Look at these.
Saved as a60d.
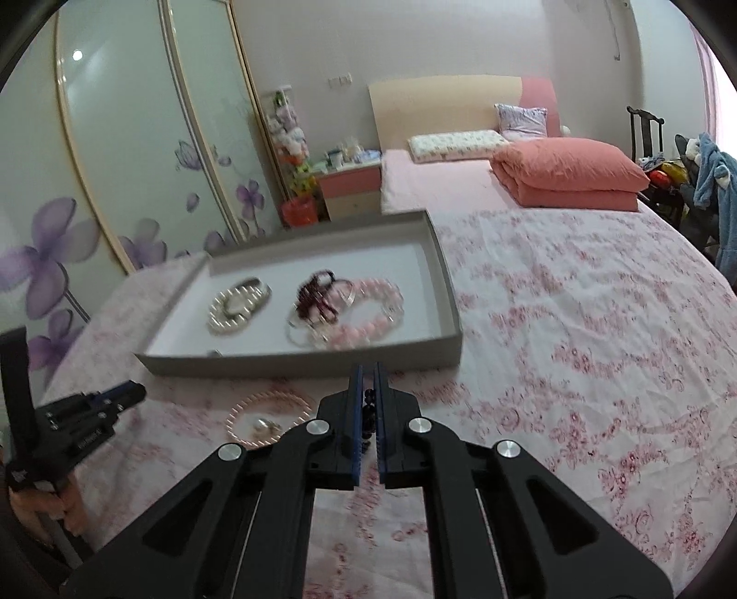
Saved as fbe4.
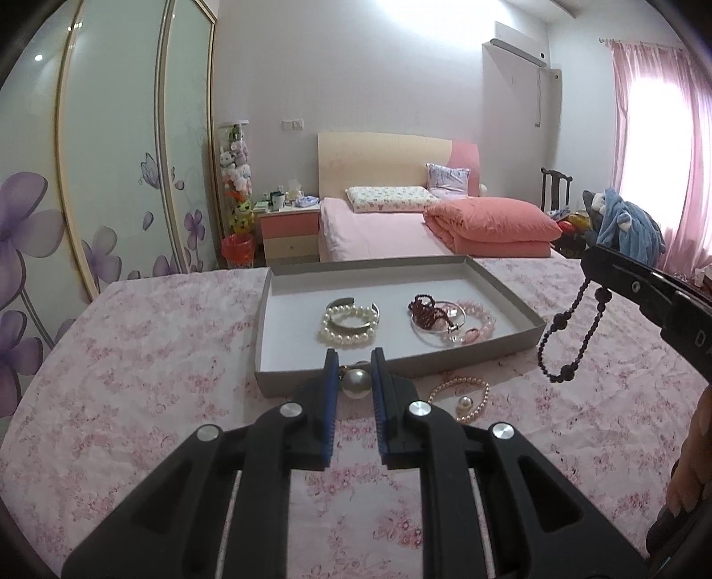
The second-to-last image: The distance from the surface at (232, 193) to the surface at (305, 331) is 1.67 m.
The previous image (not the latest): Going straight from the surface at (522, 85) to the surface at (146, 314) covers 2.51 m.
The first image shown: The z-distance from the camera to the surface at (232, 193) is 1.55 m.
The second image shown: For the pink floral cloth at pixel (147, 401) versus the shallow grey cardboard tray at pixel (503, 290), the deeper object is the shallow grey cardboard tray.
